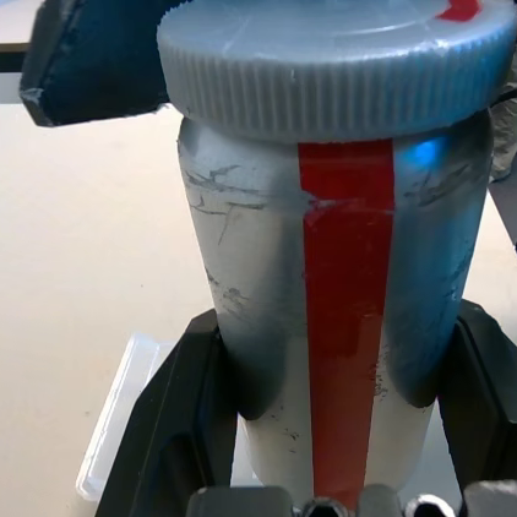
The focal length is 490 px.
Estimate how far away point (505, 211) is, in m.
1.68
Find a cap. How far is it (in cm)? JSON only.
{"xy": [339, 74], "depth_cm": 6.1}
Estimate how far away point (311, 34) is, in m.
0.07
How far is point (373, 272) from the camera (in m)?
0.08
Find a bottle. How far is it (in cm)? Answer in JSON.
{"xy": [335, 268], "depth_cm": 8.1}
